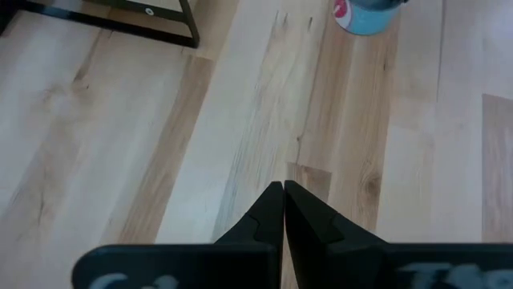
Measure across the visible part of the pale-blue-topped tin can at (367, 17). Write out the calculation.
Real span ≈ 5.7 cm
Edge pixels: (335, 17), (393, 17)
Span in the image = 393 - 335 = 58 px
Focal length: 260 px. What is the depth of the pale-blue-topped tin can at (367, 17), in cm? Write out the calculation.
Distance = focal length · real span / span in the image = 260 · 5.7 / 58 = 25.6 cm
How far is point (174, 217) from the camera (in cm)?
21.8
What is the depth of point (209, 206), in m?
0.221
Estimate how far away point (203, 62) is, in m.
0.261
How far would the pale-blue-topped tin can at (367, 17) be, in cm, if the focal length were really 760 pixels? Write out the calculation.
Distance = focal length · real span / span in the image = 760 · 5.7 / 58 = 74.7 cm
